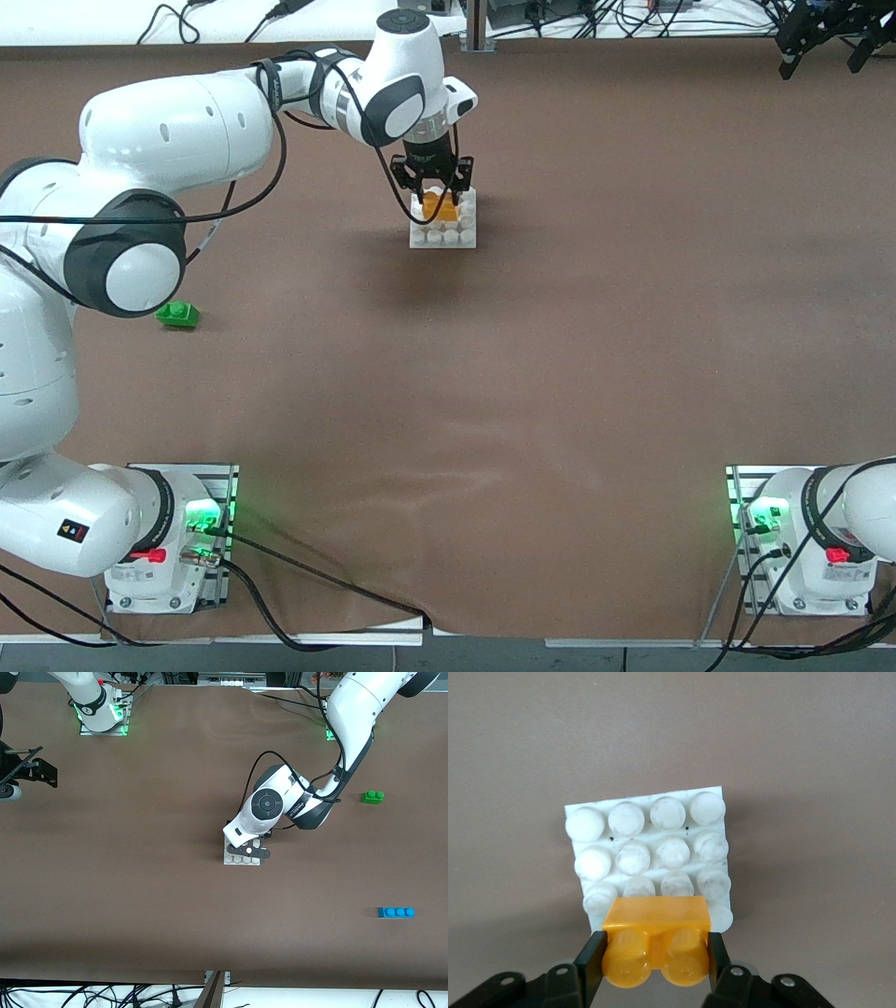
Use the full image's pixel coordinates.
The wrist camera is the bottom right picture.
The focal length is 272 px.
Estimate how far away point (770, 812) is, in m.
0.24
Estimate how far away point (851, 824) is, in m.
0.25
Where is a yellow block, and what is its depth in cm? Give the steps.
Location: (653, 940)
Opposite edges: (607, 942), (707, 942)
Apparent size = 707 - 607 = 100 px
Real size: about 5.4 cm
Depth = focal length * real size / apparent size = 272 * 5.4 / 100 = 14.7 cm
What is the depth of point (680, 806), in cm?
21.1
